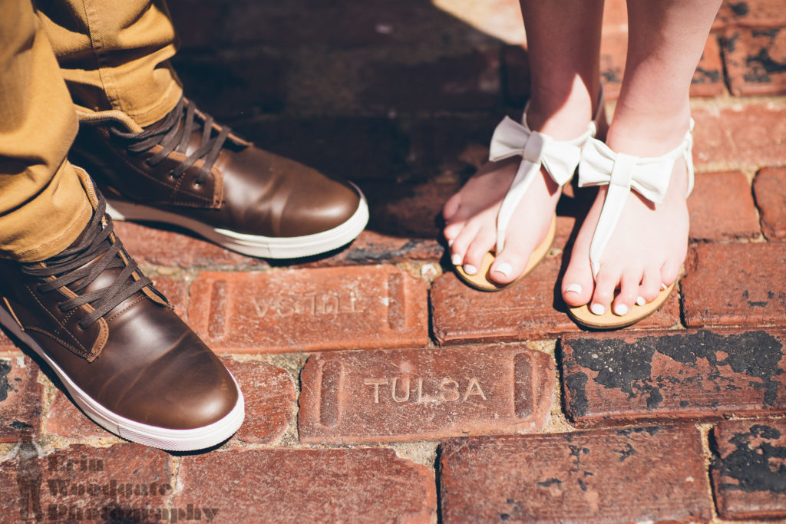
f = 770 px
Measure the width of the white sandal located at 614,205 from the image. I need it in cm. About 8.8 cm.
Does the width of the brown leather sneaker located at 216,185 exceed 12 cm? no
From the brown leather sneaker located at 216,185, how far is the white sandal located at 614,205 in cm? 33.7 cm
